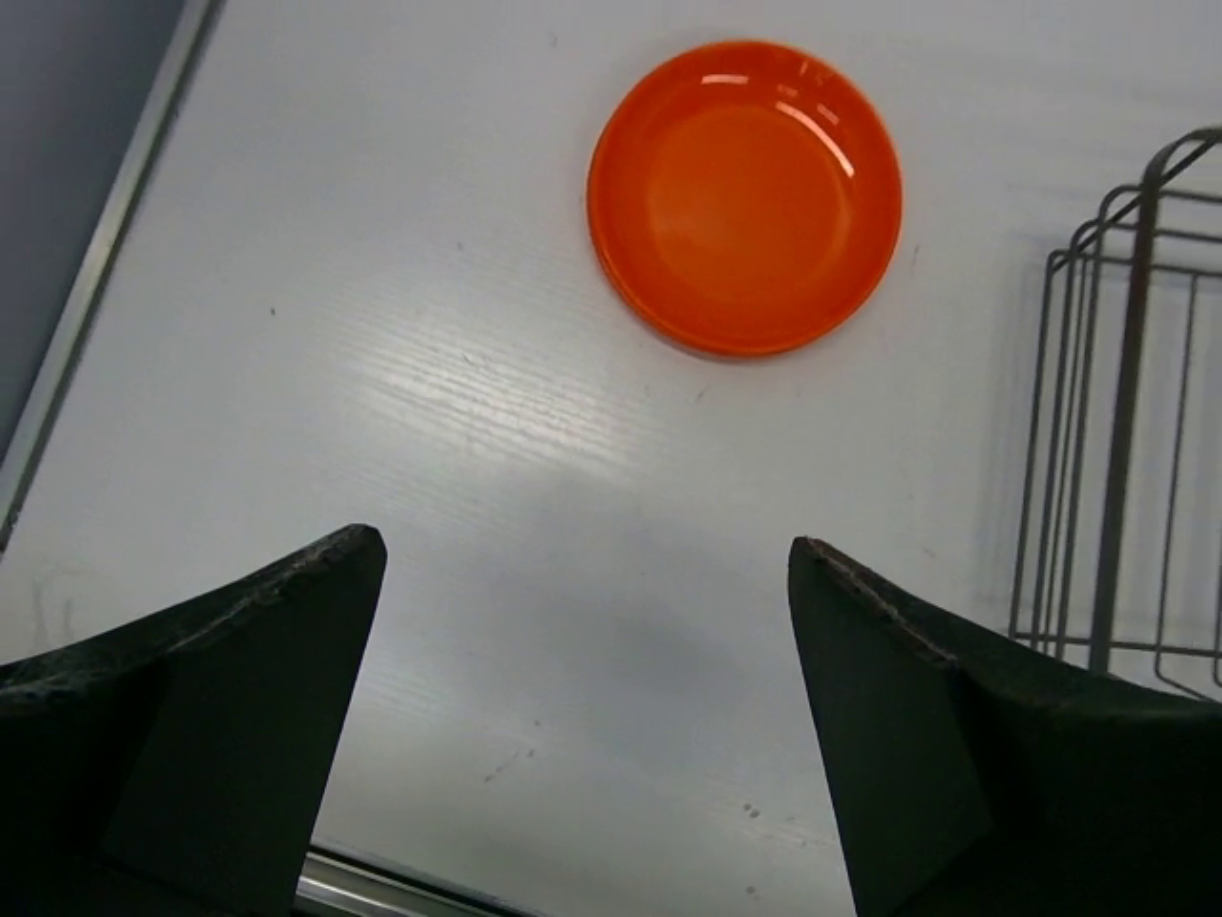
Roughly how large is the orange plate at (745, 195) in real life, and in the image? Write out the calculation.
Actual size ≈ 15.4 cm
Opposite edges: (744, 42), (744, 354)
Size in pixels = 354 − 42 = 312 px
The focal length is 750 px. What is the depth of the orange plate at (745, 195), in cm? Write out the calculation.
Depth = focal length × actual size / size in pixels = 750 × 15.4 / 312 = 37.0 cm
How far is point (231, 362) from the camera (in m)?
0.363
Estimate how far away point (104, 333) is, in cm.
35.9
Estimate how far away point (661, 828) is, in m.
0.374
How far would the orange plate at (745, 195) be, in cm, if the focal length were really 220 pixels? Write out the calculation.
Depth = focal length × actual size / size in pixels = 220 × 15.4 / 312 = 10.9 cm
